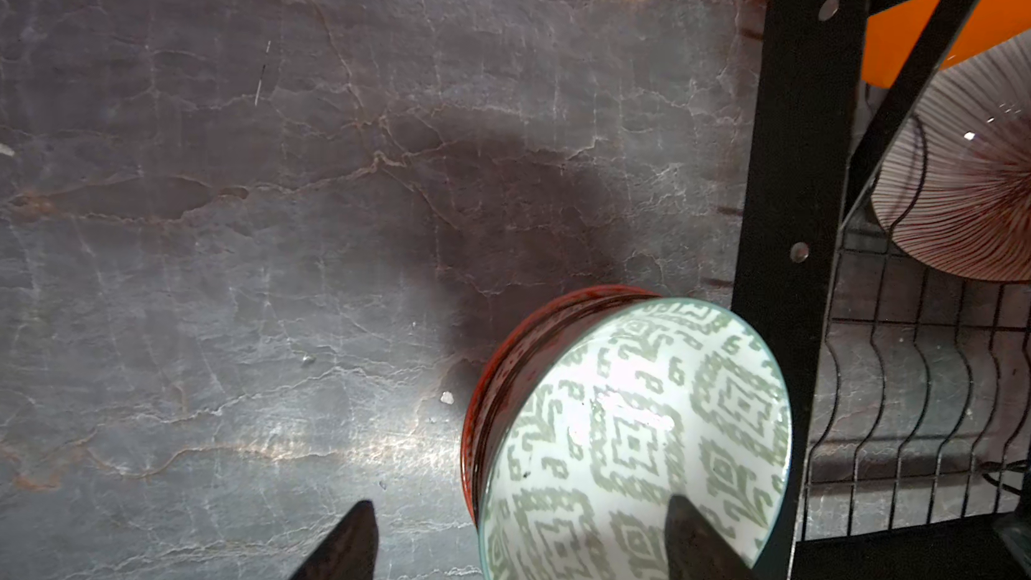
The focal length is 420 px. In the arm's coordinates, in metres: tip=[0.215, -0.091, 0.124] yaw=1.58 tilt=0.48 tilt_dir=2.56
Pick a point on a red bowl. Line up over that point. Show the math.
Red bowl: pixel (504, 357)
Where the gripper would land: (490, 450)
Offset right in the picture: about 0.011 m
Offset up in the picture: about 0.021 m
Picture right, in the arm's axes = (cos(yaw), sin(yaw)) = (cos(1.58), sin(1.58)) = (-0.009, 1.000)
Picture up, in the arm's axes = (-sin(yaw), cos(yaw)) = (-1.000, -0.009)
Move = offset right * picture right + offset up * picture up = 0.011 * (-0.009, 1.000) + 0.021 * (-1.000, -0.009) = (-0.021, 0.011) m
New position = tip + move = (0.215, -0.091) + (-0.021, 0.011) = (0.194, -0.080) m
Length of the move = sqrt((-0.021)^2 + 0.011^2) = 0.024 m
Lined up before moving (within 0.02 m)? 0.024 >= 0.02, so no
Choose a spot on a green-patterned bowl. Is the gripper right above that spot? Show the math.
Green-patterned bowl: pixel (632, 427)
Where the gripper would land: (490, 450)
Offset right in the picture: about 0.072 m
Offset up in the picture: about -0.017 m (as if seen from straight overhead; perspective puts the point's pixel above the landing spot)
Picture right, in the arm's axes = (cos(yaw), sin(yaw)) = (cos(1.58), sin(1.58)) = (-0.009, 1.000)
Picture up, in the arm's axes = (-sin(yaw), cos(yaw)) = (-1.000, -0.009)
Move = offset right * picture right + offset up * picture up = 0.072 * (-0.009, 1.000) + (-0.017) * (-1.000, -0.009) = (0.016, 0.072) m
New position = tip + move = (0.215, -0.091) + (0.016, 0.072) = (0.231, -0.019) m
Length of the move = sqrt(0.016^2 + 0.072^2) = 0.074 m
Lined up (within 0.02 m)? 0.074 >= 0.02, so no
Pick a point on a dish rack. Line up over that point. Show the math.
Dish rack: pixel (788, 170)
Where the gripper would land: (490, 450)
Offset right in the picture: about 0.142 m
Offset up in the picture: about 0.089 m
Picture right, in the arm's axes = (cos(yaw), sin(yaw)) = (cos(1.58), sin(1.58)) = (-0.009, 1.000)
Picture up, in the arm's axes = (-sin(yaw), cos(yaw)) = (-1.000, -0.009)
Move = offset right * picture right + offset up * picture up = 0.142 * (-0.009, 1.000) + 0.089 * (-1.000, -0.009) = (-0.090, 0.141) m
New position = tip + move = (0.215, -0.091) + (-0.090, 0.141) = (0.125, 0.050) m
Length of the move = sqrt((-0.090)^2 + 0.141^2) = 0.167 m
Lined up before moving (within 0.02 m)? 0.167 >= 0.02, so no
